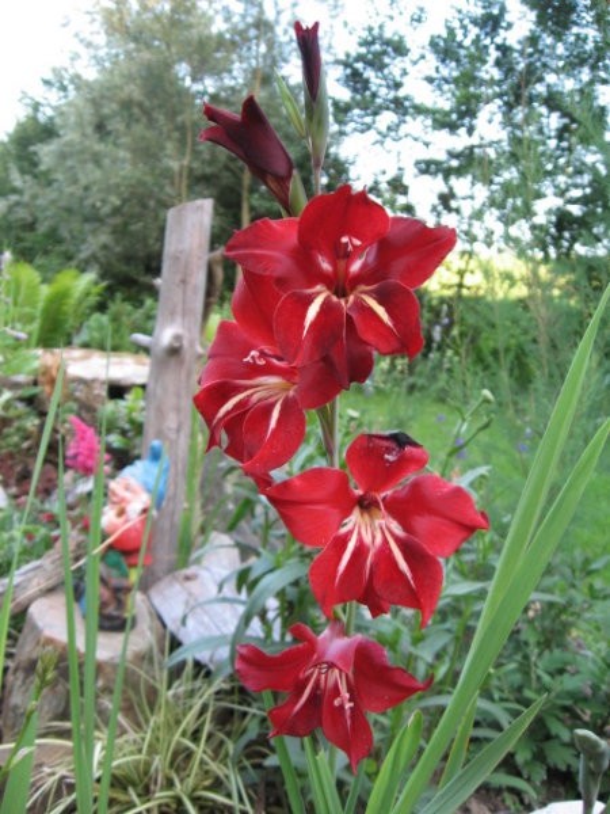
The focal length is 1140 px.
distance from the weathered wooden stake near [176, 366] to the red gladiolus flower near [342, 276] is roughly 123.5 cm
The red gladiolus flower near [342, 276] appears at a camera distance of 60.6 cm.
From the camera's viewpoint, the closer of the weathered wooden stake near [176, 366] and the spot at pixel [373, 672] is the spot at pixel [373, 672].
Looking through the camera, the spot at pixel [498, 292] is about 130.8 cm away.
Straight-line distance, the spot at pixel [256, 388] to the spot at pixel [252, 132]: 14.2 cm.
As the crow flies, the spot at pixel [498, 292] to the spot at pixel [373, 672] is 74.1 cm.
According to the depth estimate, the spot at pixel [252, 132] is 62.9 cm from the camera.
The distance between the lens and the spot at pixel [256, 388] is 63.9 cm.
